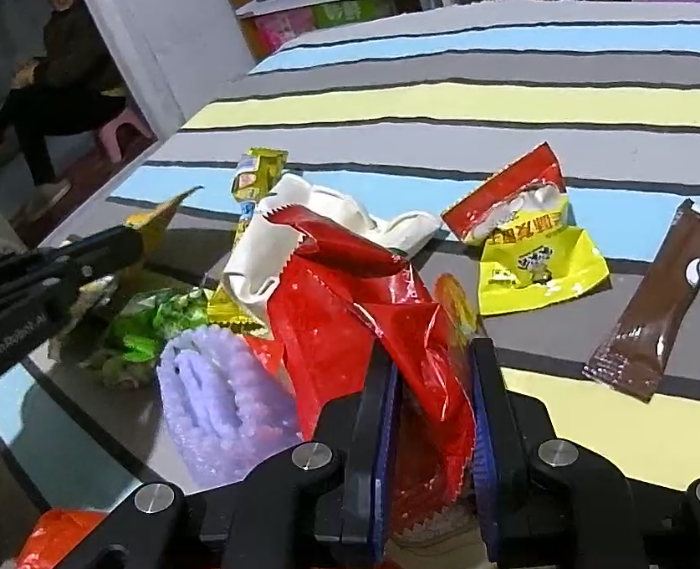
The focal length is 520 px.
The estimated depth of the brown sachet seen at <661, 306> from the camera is six inches.
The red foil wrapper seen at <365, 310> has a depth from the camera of five inches.
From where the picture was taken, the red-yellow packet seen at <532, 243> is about seven inches away.
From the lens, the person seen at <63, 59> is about sixty-seven inches away.
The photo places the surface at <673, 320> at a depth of six inches.
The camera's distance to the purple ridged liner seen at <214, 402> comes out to six inches.
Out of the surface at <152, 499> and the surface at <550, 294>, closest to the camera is the surface at <152, 499>.
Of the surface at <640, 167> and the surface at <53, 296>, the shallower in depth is the surface at <53, 296>.
